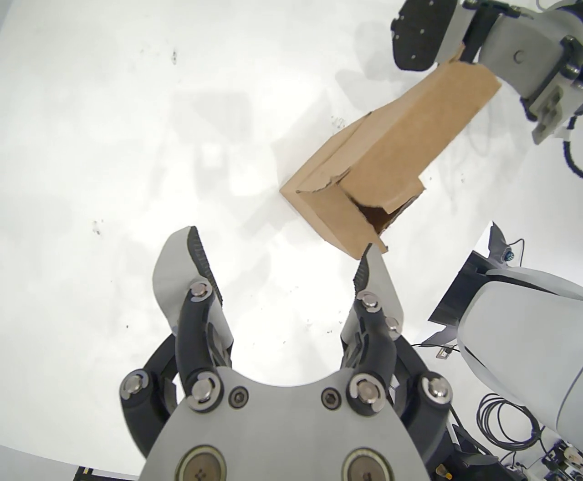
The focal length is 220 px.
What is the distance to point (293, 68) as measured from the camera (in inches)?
8.05

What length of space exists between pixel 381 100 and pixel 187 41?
200 millimetres

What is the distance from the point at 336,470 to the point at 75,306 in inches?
11.73

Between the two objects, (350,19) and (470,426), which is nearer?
(350,19)

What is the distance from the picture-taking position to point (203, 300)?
7.9 centimetres

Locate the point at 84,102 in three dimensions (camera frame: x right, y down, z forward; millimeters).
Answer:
(-175, -126, 176)

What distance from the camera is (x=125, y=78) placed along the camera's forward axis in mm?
178

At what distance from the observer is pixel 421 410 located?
0.065 metres

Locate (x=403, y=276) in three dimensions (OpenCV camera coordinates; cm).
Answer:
(17.2, 4.3, 30.9)

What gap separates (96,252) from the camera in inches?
8.43

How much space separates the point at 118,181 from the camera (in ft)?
0.658

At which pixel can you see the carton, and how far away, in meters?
(391, 155), 0.124 meters

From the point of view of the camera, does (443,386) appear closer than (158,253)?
Yes

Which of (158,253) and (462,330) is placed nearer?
(158,253)

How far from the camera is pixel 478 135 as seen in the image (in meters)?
0.269

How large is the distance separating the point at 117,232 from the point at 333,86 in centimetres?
26.4

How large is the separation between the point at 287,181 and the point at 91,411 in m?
0.390

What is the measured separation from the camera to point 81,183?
0.636 feet
